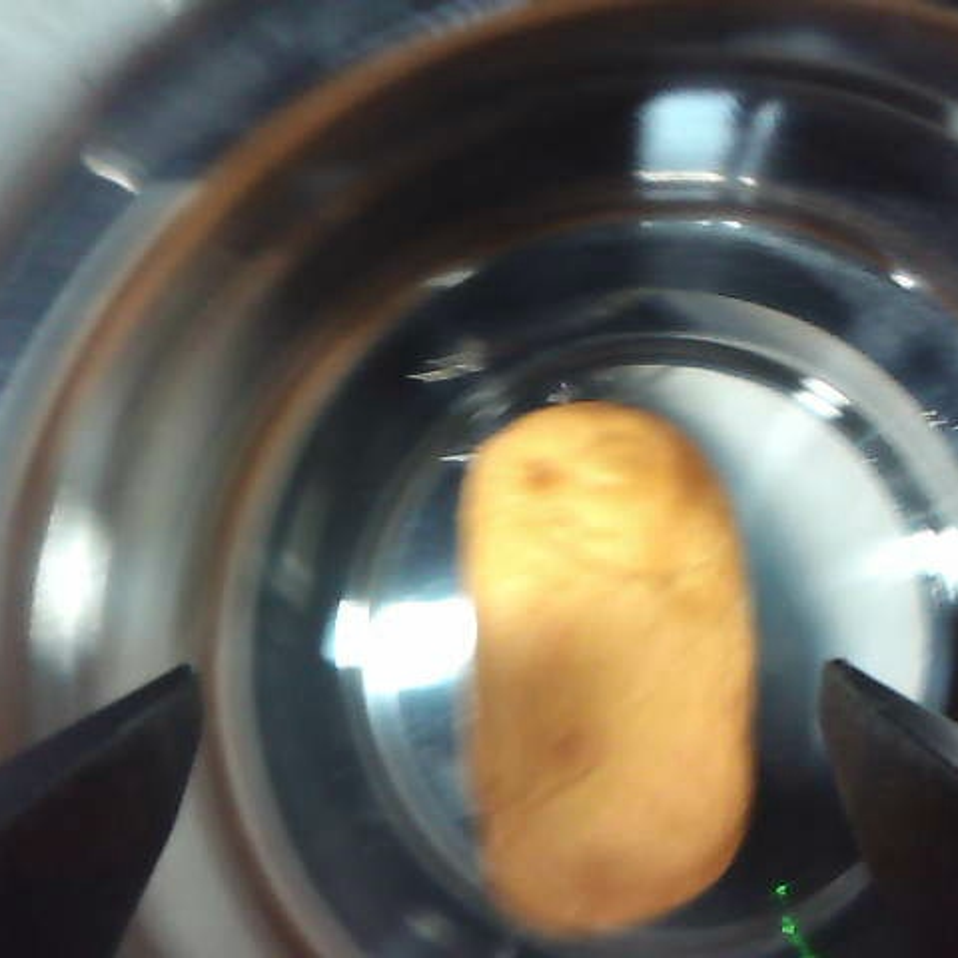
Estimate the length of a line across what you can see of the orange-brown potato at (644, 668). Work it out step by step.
Physical span ≈ 4.7 cm
Edge pixels: (469, 672), (756, 666)
Span in pixels = √((756 − 469)² + (672 − 666)²) = 287 px
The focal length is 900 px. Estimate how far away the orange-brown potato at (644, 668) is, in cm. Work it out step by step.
Depth = focal length × physical span / span in pixels = 900 × 4.7 / 287 = 14.7 cm
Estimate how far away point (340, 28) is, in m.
0.138
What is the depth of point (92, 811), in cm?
9.3
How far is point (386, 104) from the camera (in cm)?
14.7
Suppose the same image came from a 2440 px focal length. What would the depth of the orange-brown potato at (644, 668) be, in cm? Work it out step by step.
Depth = focal length × physical span / span in pixels = 2440 × 4.7 / 287 = 40.0 cm
